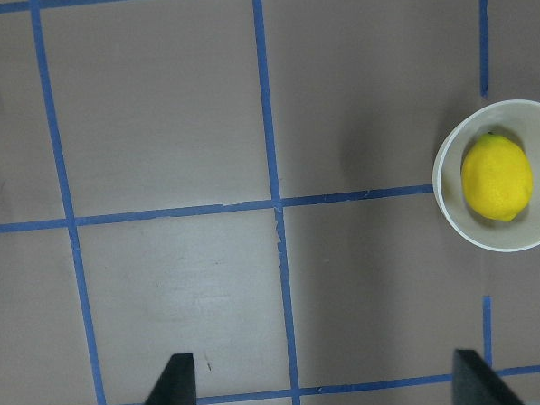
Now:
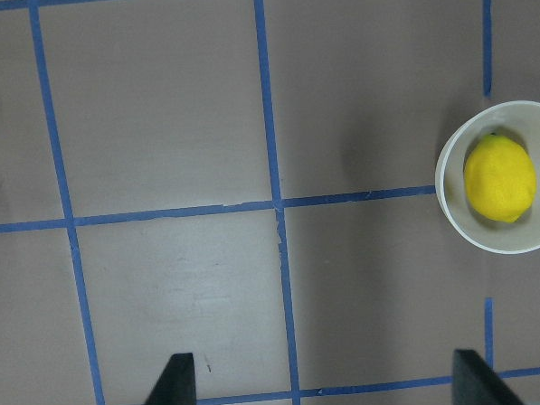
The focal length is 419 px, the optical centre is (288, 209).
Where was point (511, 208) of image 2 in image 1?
[508, 207]
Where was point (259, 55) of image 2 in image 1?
[257, 56]
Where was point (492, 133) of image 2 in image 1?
[489, 132]
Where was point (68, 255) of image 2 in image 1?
[69, 254]
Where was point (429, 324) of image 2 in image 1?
[427, 322]
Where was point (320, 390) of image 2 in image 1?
[320, 389]
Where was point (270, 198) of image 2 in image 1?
[269, 197]
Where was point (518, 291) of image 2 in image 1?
[516, 289]
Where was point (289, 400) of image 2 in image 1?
[289, 399]
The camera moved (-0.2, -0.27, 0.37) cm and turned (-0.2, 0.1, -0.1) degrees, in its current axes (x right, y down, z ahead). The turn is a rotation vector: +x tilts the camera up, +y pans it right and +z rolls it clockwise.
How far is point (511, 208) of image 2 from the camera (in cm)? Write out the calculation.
Same point in image 1: (508, 207)
Lens distortion: small
Corrected for the turn = (508, 207) rotated by (0.2, -0.1, 0.1) degrees = (507, 206)
Parallax in x = 507 - 511 = -4 px, too small to triangulate
Depth ≈ 42.2 cm
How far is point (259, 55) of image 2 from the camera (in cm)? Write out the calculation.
Same point in image 1: (257, 56)
Lens distortion: small
Corrected for the turn = (257, 56) rotated by (0.2, -0.1, 0.1) degrees = (256, 54)
Parallax in x = 256 - 259 = -3 px, too small to triangulate
Depth ≈ 45.4 cm
